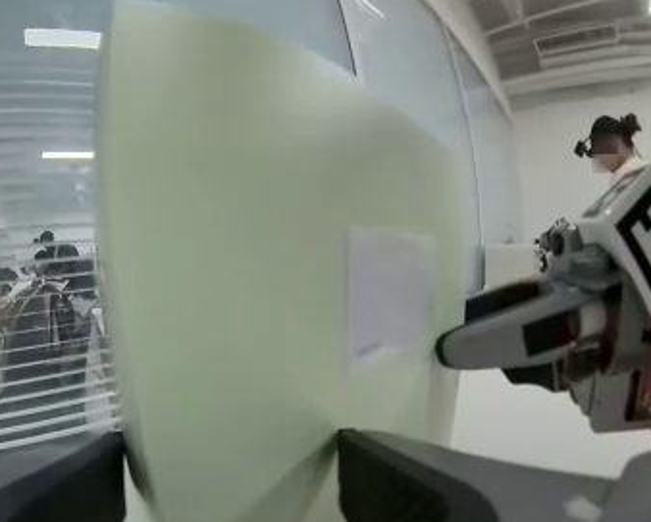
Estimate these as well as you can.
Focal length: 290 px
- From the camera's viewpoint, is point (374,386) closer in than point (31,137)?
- Yes
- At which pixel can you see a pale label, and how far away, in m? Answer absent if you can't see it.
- (393,289), 0.118 meters
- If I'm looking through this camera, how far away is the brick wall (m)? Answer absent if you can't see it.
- absent
